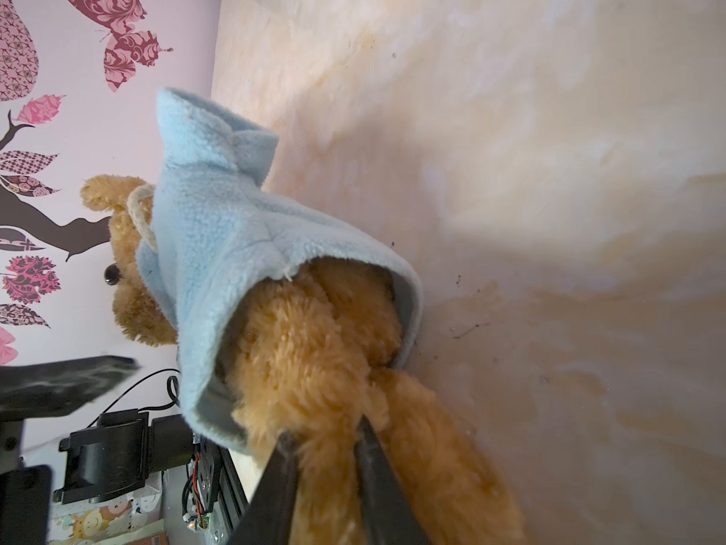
Say which is more distant from the camera: the teddy bear seen at 317,339 or the point at 173,96. Answer in JSON. -> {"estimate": "point at 173,96"}
distance from camera to the point at 53,129? (in meters) Answer in JSON. -> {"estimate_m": 0.476}
Which one is closer up, the point at 203,479 or the point at 69,54? Answer in JSON. -> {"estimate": "point at 203,479"}
How far back from the lens is the point at 107,485? (in meters) Answer in JSON. -> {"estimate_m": 0.318}
Check if the point at 17,84 is closer to camera than the point at 630,86. Answer in JSON. -> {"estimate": false}
